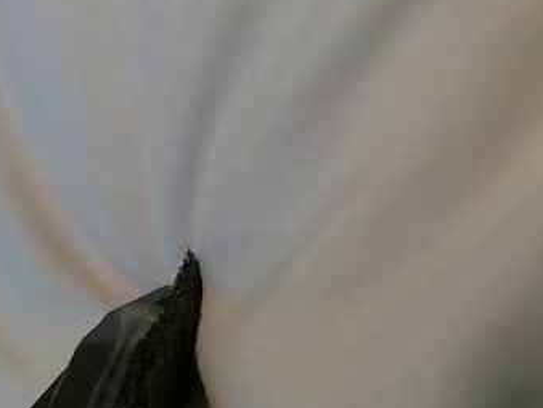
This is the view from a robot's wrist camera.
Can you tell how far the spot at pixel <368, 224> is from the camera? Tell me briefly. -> From where the picture was taken, the spot at pixel <368, 224> is about 0.077 m away.
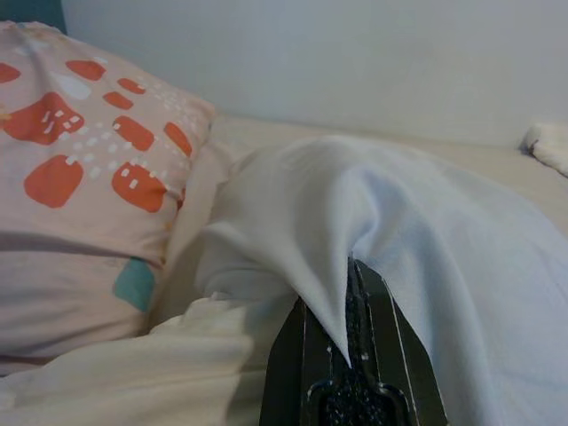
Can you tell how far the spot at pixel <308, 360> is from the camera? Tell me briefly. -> From where the picture was taken, the spot at pixel <308, 360> is about 0.071 m away.
